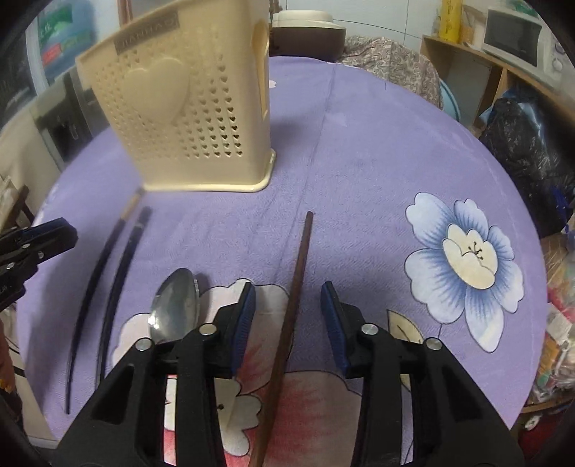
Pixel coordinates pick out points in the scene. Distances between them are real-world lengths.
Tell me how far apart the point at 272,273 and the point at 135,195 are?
168mm

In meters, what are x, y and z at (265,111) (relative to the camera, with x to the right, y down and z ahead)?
(-0.017, -0.093, 0.153)

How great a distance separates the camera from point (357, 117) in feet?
0.84

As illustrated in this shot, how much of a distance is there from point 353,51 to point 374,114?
21.82 inches

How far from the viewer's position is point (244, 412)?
0.286 feet

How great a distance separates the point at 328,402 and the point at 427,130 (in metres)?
0.33

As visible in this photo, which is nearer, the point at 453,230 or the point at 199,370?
the point at 199,370

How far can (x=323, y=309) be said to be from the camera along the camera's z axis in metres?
0.11

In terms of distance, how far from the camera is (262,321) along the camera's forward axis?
11.9cm

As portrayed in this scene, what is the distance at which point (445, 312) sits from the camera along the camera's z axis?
4.43 inches

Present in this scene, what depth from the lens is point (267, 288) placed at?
0.13m

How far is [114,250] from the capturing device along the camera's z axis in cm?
14.9

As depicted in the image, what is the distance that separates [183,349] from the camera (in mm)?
64

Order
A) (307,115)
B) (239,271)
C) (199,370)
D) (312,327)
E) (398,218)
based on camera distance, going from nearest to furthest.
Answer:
1. (199,370)
2. (312,327)
3. (239,271)
4. (398,218)
5. (307,115)

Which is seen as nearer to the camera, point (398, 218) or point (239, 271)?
point (239, 271)

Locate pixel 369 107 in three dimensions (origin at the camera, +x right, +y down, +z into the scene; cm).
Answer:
(12.1, -18.7, 27.7)

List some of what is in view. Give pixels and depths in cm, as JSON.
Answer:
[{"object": "brown wooden chopstick", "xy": [298, 273], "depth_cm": 13.6}]

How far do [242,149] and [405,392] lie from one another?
18.9cm
